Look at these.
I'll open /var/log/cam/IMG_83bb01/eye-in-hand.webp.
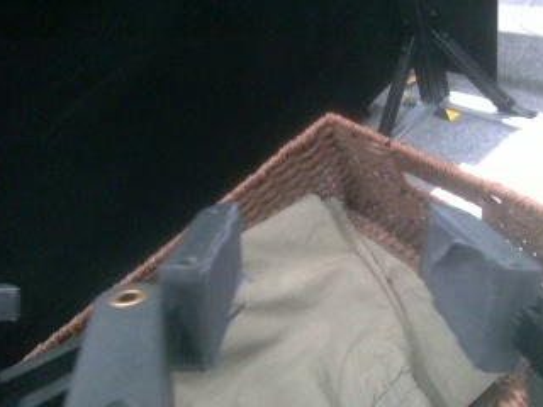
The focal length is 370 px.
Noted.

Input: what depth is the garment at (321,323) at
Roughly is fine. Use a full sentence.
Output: By my estimate, the garment at (321,323) is 33 cm from the camera.
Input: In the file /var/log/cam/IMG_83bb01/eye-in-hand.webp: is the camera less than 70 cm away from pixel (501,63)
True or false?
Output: False.
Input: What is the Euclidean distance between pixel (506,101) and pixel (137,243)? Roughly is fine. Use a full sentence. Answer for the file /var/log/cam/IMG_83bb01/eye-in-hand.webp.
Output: The straight-line distance between pixel (506,101) and pixel (137,243) is 127 cm.
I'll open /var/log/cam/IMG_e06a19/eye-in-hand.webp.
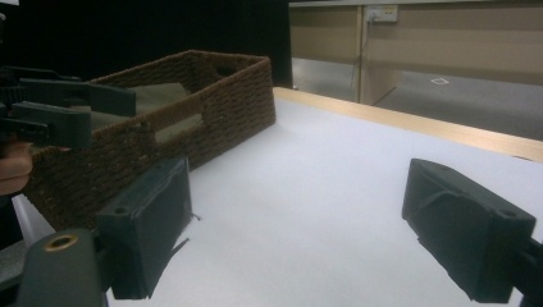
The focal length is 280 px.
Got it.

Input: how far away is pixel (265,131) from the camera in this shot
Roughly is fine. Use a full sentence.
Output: The depth at pixel (265,131) is 52 cm.
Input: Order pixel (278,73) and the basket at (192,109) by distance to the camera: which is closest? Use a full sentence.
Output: Of pixel (278,73) and the basket at (192,109), the camera is closer to the basket at (192,109).
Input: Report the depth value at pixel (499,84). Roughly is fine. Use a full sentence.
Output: From the lens, pixel (499,84) is about 207 cm away.
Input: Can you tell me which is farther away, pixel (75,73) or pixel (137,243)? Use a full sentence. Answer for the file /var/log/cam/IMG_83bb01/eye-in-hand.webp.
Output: Between pixel (137,243) and pixel (75,73), the one that lies farther from the camera is pixel (137,243).
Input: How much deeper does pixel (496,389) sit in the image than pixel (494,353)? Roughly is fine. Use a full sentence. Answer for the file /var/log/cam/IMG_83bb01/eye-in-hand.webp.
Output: The difference in camera distance, pixel (496,389) minus pixel (494,353), is 17 cm.
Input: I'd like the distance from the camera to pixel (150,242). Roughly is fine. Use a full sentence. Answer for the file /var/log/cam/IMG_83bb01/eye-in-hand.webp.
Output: Relative to the camera, pixel (150,242) sits at a depth of 107 cm.
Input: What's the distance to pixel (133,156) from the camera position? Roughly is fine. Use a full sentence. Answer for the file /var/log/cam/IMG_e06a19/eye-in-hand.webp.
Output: Relative to the camera, pixel (133,156) sits at a depth of 36 cm.
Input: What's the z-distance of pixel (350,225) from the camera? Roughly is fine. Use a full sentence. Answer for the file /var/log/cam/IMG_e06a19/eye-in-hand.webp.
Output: The camera sees pixel (350,225) at a depth of 31 cm.
